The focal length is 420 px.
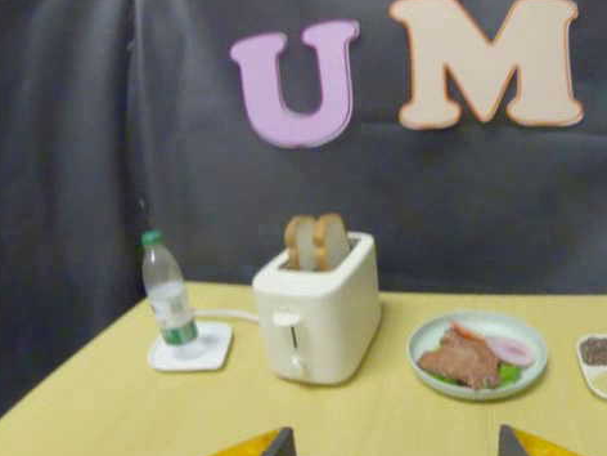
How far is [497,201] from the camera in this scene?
0.78 metres

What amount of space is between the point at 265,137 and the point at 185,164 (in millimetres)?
240

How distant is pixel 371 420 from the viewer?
482 mm

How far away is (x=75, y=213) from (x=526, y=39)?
113.9cm

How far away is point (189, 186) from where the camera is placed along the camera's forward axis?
1055mm

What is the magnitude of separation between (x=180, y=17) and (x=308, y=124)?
0.51m

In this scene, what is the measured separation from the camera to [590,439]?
1.169ft

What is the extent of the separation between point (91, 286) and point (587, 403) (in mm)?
1174

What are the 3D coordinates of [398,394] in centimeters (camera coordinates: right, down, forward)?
(12.1, 26.1, 52.3)

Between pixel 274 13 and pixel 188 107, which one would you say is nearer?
pixel 274 13

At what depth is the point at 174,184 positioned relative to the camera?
107.1 cm

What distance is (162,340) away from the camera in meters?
0.73

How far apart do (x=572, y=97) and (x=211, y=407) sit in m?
0.88

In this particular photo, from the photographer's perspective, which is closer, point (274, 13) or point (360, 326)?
point (360, 326)

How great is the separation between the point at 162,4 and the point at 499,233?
1.08m

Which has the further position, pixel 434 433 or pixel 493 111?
pixel 493 111

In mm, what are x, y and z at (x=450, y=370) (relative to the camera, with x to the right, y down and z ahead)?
(191, 218, 508)

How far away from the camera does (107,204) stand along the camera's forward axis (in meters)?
1.05

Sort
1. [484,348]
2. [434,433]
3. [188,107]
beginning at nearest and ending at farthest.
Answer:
1. [434,433]
2. [484,348]
3. [188,107]

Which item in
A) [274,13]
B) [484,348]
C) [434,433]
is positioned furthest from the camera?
[274,13]

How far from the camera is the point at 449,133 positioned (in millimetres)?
776

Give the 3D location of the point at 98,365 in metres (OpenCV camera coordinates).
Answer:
(-0.392, 0.263, 0.669)

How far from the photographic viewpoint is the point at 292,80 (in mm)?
871
